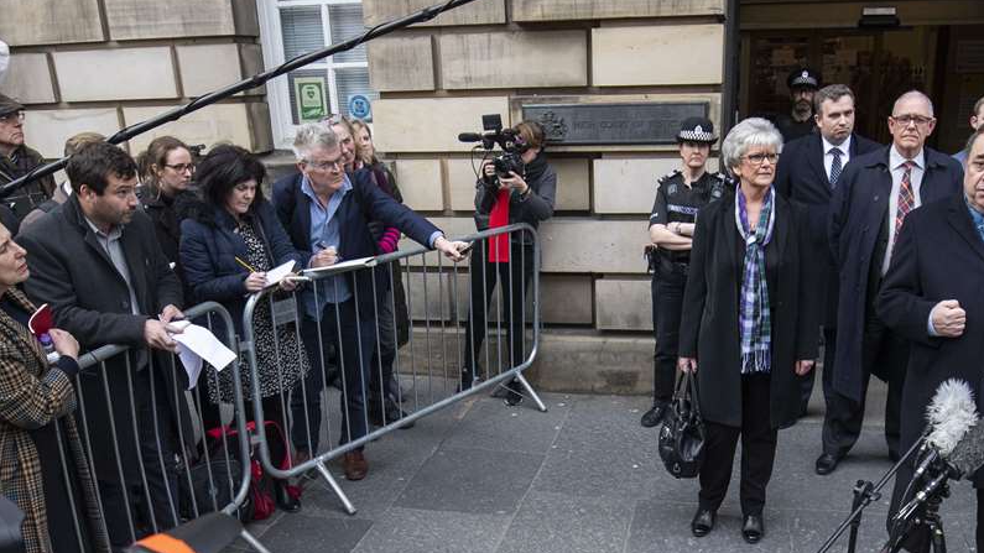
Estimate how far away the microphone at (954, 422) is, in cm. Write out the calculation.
Opposite edges: (948, 379), (948, 455)
True size across the line of sight ≈ 27.5 cm
Size in pixels = 455 − 379 = 76 px
Focal length ≈ 940 px
Distance from the camera = focal length × true size ÷ size in pixels = 940 × 27.5 ÷ 76 = 340.1 cm
